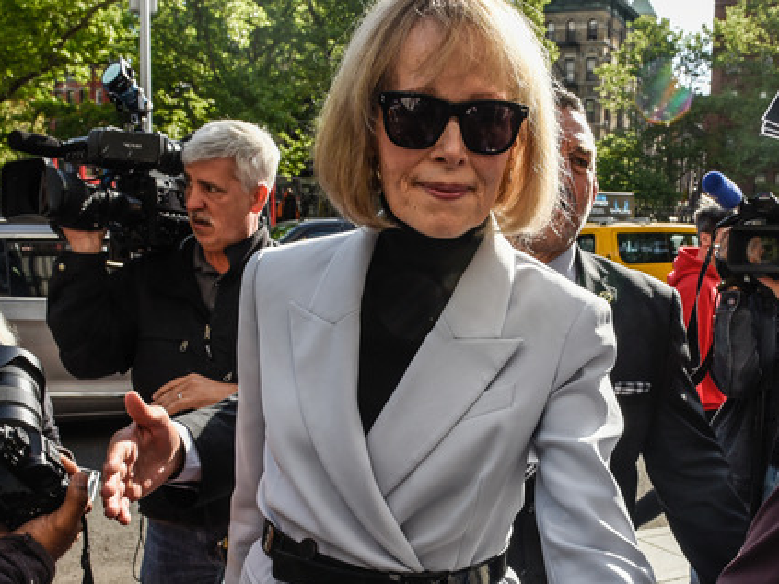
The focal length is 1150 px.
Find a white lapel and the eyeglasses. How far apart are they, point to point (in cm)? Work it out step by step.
White lapel: pixel (339, 391), depth ≈ 115.9 cm
Eyeglasses: pixel (435, 115), depth ≈ 119.5 cm
Difference across the image ≈ 30.1 cm
Depth difference = 119.5 - 115.9 = 3.6 cm
Straight-line distance = √(difference across the image² + depth difference²) = √(30.1² + 3.6²) = 30.3 cm
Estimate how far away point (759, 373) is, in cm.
232.8
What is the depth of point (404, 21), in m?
1.20
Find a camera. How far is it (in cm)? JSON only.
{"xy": [104, 177], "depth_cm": 207.1}
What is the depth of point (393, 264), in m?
1.26
